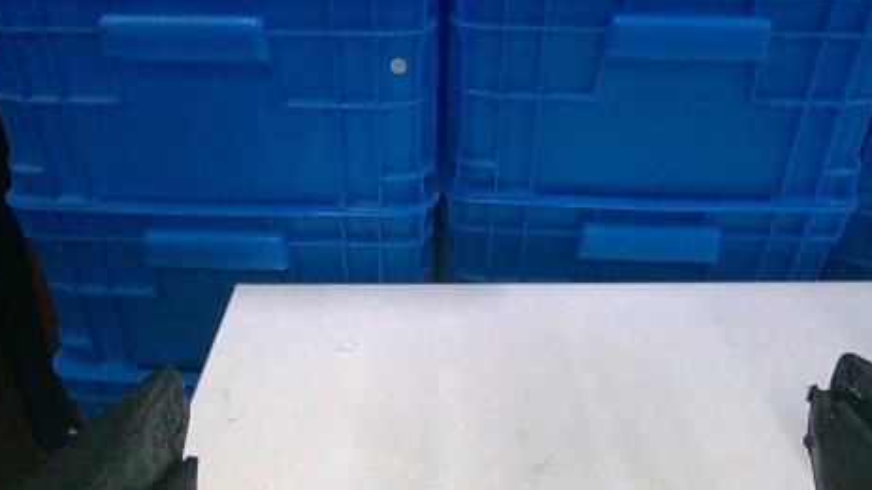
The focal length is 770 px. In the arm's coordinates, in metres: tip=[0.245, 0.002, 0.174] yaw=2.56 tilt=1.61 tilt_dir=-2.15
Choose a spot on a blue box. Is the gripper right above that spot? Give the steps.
Blue box: at (187, 51)
Going straight down, the gripper lands: below the picture
Error right in the picture ~ -0.160 m
Error up in the picture ~ 0.383 m
Picture right, in the arm's axes = (cos(yaw), sin(yaw)) = (cos(2.56), sin(2.56)) = (-0.836, 0.549)
Picture up, in the arm's axes = (-sin(yaw), cos(yaw)) = (-0.549, -0.836)
Move = error right * picture right + error up * picture up = -0.160 * (-0.836, 0.549) + 0.383 * (-0.549, -0.836) = (-0.077, -0.408) m
New position = tip + move = (0.245, 0.002) + (-0.077, -0.408) = (0.168, -0.406) m
Length of the move = sqrt((-0.077)**2 + (-0.408)**2) = 0.415 m
Lined up (within 0.02 m)? 0.415 >= 0.02, so no
